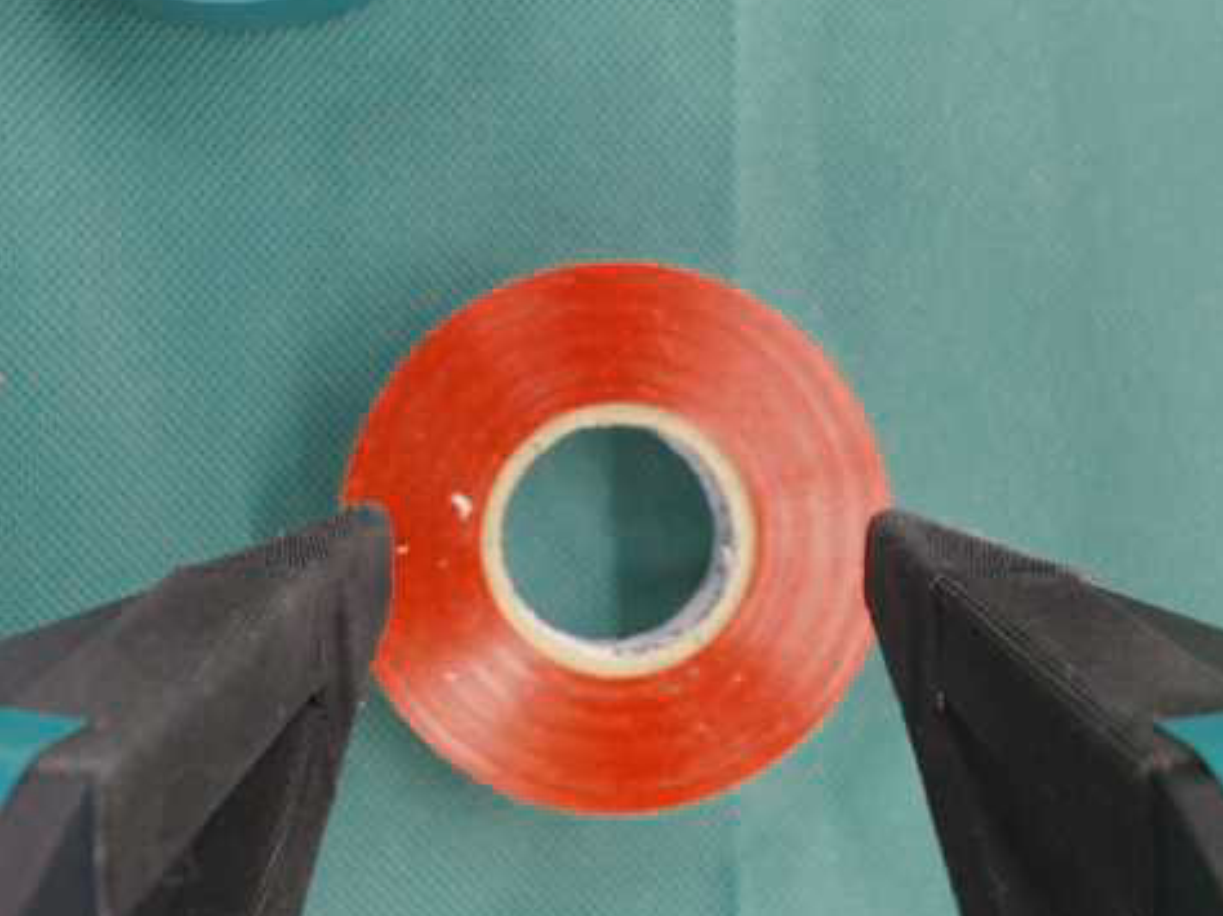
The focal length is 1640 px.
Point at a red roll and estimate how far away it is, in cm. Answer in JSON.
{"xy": [664, 716], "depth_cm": 22.2}
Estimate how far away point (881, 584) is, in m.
0.16
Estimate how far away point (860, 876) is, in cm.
24.3
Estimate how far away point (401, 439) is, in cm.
21.8
